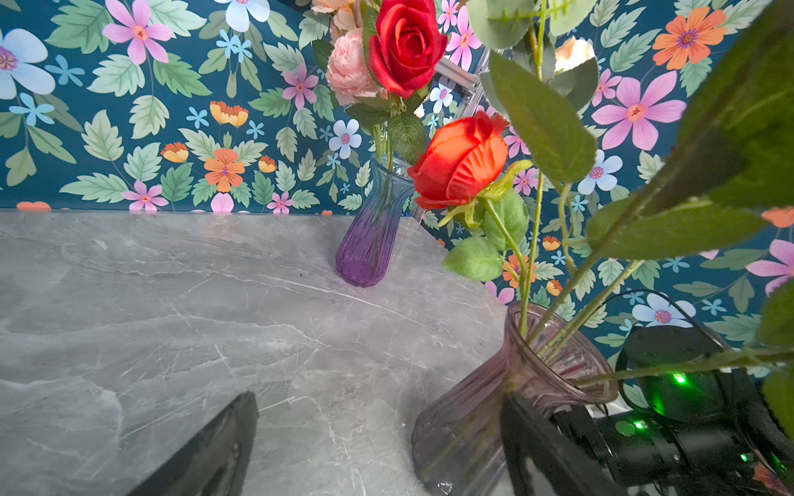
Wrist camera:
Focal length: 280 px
### Suppose the image is mirrored top-to-bottom; is the purple vase at column 368, row 243 then positioned higher in it than the dark vase at column 472, row 451?
no

### A gripper heading camera-left to come level with the dark vase at column 472, row 451 halts here. Which error is this, overshot or stopped short?
overshot

### Does the purple vase at column 368, row 243 fail to be nearer the camera than the dark vase at column 472, row 451?
yes

### In a depth visualization where nearer surfaces are drawn brighter, which would appear brighter, the purple vase at column 368, row 243 or the dark vase at column 472, row 451?
the dark vase

